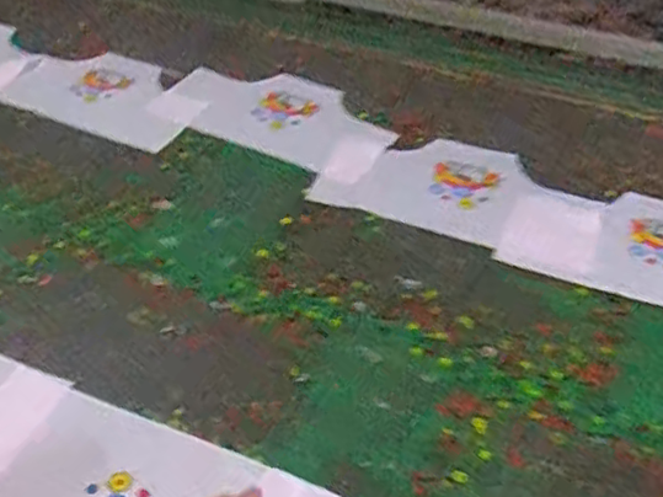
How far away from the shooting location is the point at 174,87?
1012 mm

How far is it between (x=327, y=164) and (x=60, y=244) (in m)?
0.324

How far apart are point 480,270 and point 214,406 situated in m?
0.304

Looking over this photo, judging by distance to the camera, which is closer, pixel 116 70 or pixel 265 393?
pixel 265 393

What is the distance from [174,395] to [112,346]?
3.27 inches

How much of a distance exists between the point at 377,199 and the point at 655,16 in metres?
0.927

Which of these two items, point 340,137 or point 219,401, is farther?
point 340,137

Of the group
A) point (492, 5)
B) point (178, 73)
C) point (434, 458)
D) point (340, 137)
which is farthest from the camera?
point (492, 5)

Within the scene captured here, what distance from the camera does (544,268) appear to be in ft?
2.544

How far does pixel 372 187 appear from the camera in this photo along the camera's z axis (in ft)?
2.867

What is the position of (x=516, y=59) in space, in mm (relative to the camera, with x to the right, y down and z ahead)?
(275, -281, 1107)

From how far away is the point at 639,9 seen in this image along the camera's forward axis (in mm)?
1464

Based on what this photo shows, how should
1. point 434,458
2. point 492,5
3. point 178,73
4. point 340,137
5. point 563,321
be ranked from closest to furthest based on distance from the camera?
point 434,458, point 563,321, point 340,137, point 178,73, point 492,5

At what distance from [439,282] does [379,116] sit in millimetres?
302

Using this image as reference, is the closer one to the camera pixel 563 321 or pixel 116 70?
pixel 563 321

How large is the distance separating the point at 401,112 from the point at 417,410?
45.5 cm

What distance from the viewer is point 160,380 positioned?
68.0cm

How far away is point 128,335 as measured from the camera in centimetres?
72.0

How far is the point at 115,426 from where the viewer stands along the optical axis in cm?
64.1

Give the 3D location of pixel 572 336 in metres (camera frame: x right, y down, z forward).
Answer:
(0.233, 0.085, 0.719)

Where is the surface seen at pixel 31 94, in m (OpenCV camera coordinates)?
(-0.411, -0.211, 1.008)

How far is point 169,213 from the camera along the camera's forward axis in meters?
0.836

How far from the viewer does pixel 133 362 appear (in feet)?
2.265
